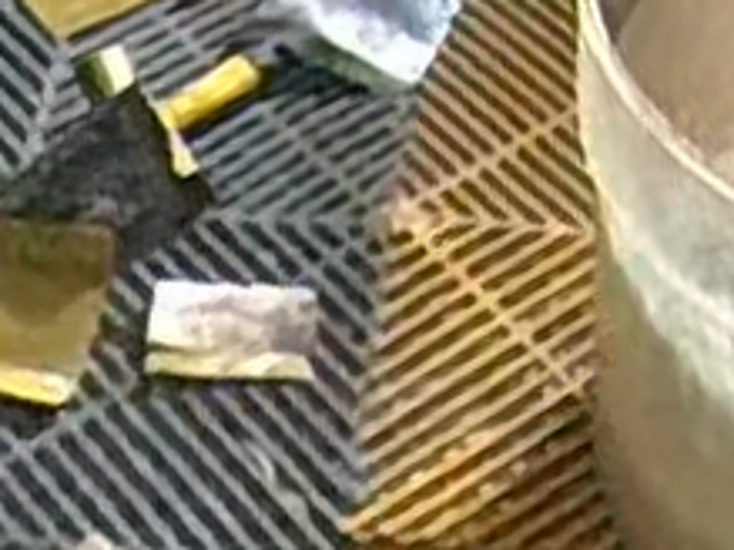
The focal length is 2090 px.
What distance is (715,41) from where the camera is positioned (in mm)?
900

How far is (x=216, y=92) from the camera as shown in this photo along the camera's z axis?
105.8 centimetres

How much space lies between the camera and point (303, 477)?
0.957 metres

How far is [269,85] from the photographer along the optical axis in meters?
1.077

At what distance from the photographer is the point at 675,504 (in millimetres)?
842

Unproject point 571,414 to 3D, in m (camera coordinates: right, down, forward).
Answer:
(0.094, 0.064, 0.966)

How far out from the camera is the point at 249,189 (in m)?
1.047

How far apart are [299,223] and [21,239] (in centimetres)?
13.3

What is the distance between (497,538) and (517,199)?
0.613 feet

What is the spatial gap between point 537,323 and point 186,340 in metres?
0.166

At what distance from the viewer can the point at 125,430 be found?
0.971 m

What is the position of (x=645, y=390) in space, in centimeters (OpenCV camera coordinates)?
(10.9, 4.5, 81.7)

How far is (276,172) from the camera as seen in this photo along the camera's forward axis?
1052mm

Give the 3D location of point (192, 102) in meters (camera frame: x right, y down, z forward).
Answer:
(-0.087, -0.087, 1.057)

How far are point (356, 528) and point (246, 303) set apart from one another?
0.423 ft

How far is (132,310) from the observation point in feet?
3.295
